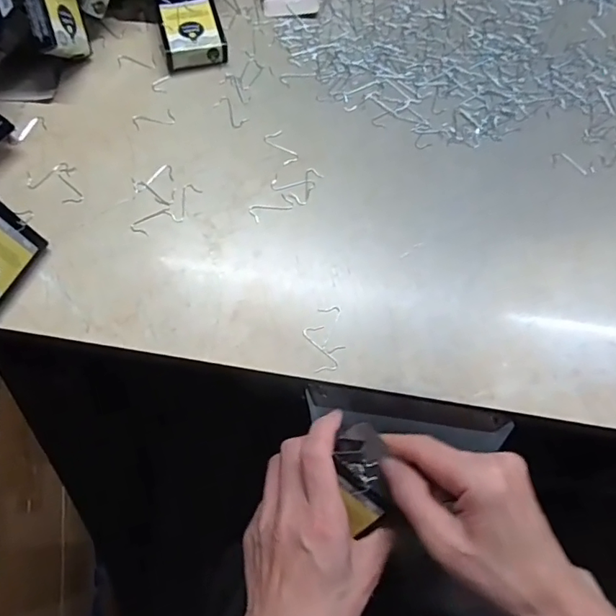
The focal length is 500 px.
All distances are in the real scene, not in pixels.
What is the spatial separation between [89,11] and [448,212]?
362 mm

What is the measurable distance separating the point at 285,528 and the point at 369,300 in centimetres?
17.1

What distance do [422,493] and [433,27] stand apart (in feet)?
1.41

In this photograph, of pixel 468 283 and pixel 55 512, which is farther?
pixel 55 512

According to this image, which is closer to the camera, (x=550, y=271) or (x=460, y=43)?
(x=550, y=271)

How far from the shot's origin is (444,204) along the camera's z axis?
1.369 ft

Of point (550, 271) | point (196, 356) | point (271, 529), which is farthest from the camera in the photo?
point (550, 271)

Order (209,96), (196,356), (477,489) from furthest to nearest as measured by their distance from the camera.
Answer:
1. (209,96)
2. (196,356)
3. (477,489)

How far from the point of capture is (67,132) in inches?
16.58

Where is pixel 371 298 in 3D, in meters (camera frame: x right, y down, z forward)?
(0.047, -0.007, 0.383)

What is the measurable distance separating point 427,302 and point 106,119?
31.4 centimetres

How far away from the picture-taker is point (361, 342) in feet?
1.21

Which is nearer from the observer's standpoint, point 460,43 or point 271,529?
point 271,529

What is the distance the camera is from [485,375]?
0.37 m

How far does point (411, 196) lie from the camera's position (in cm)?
41.9

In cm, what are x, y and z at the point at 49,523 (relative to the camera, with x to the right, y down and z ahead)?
(-23.9, 19.8, 44.9)

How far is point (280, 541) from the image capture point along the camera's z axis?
0.30 m

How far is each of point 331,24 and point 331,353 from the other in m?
0.33

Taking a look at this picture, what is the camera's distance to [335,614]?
0.923ft

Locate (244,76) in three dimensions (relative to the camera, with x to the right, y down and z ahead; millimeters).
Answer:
(-59, -212, 455)

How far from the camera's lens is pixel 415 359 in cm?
36.7

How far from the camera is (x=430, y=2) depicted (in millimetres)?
500

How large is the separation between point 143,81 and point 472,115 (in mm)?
296
